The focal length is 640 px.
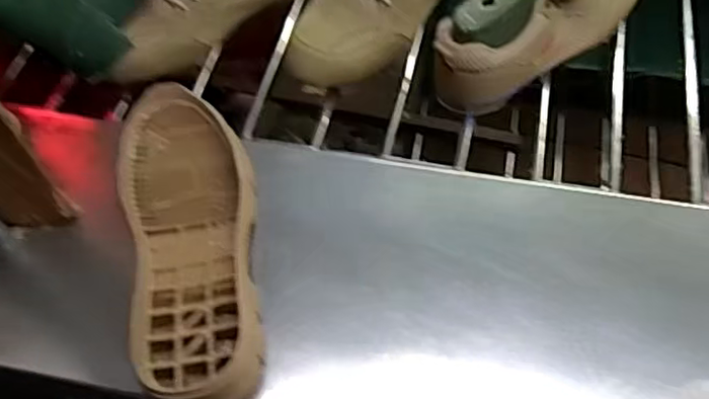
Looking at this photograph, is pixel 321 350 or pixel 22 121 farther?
pixel 22 121

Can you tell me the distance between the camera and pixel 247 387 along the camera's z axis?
0.452 metres

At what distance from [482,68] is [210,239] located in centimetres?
28.0

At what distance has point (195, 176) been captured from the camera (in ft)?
1.848

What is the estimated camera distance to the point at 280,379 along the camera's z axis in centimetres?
46.4

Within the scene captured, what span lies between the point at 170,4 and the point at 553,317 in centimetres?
46.2

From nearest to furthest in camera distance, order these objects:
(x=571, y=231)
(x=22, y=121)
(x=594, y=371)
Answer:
(x=594, y=371)
(x=571, y=231)
(x=22, y=121)

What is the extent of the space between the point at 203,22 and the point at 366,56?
17.4 cm

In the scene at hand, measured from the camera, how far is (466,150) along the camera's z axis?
610mm

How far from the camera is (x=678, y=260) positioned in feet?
1.603

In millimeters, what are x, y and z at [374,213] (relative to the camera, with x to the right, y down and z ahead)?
(17, 12, 535)

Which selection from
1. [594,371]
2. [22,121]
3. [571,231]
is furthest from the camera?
[22,121]

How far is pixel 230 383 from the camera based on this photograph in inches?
17.33

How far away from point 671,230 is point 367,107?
1.581ft

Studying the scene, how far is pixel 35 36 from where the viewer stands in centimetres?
57.8

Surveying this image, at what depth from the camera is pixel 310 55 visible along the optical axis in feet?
2.003

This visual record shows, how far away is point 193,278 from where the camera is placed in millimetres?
503

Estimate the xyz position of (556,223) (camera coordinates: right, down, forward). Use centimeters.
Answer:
(16.3, 1.9, 51.2)

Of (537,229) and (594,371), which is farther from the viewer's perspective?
(537,229)

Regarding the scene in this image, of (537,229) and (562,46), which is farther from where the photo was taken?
(562,46)

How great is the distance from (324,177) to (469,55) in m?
0.166

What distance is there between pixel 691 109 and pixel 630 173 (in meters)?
0.353

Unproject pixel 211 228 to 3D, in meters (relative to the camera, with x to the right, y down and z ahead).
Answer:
(-0.117, 0.024, 0.527)
